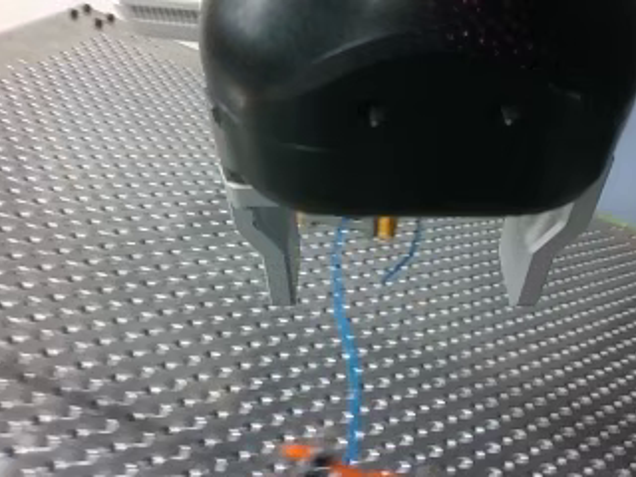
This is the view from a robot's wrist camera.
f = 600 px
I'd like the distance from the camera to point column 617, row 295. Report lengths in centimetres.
60.7 centimetres.

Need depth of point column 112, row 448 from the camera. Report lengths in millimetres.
308 millimetres.

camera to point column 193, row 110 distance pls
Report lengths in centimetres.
63.5 centimetres.

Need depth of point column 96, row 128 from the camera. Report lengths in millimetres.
548 millimetres.

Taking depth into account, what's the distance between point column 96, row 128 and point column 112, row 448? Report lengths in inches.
12.8 inches.

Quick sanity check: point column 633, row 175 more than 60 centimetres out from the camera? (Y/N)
Y.

